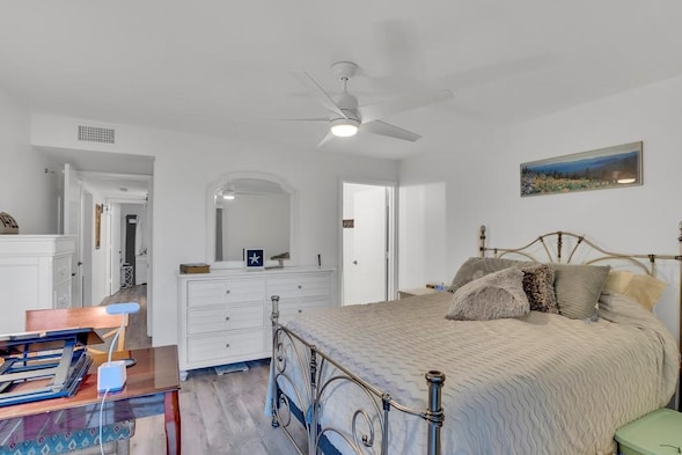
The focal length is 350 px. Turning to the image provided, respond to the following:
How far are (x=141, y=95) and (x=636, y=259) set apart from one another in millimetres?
3769

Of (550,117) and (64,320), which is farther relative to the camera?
(550,117)

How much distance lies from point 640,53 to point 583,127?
32.6 inches

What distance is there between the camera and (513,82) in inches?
96.1

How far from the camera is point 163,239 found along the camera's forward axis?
3.47 meters

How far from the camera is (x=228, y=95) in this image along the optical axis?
8.58ft

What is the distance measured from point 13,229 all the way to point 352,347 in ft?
8.02

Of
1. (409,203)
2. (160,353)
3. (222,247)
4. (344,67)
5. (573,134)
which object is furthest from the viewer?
(409,203)

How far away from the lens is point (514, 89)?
2.55m

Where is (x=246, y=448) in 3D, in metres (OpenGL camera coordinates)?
(-0.59, -1.37, -2.14)

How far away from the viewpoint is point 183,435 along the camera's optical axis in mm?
2292

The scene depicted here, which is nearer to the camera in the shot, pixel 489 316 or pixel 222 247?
pixel 489 316

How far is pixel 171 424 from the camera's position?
1.28 meters

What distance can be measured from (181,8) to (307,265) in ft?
9.85

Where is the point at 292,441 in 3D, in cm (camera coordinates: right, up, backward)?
(-30, -130, -210)

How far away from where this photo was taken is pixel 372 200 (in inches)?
207

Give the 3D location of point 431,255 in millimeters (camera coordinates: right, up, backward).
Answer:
(1090, -339, -4282)

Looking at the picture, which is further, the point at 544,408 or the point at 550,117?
the point at 550,117

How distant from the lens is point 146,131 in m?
3.37

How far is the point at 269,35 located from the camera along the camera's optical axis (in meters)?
1.84

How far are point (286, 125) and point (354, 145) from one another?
3.25ft

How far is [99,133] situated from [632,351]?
4.25m

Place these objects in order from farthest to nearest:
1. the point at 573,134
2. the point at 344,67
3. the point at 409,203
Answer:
the point at 409,203
the point at 573,134
the point at 344,67
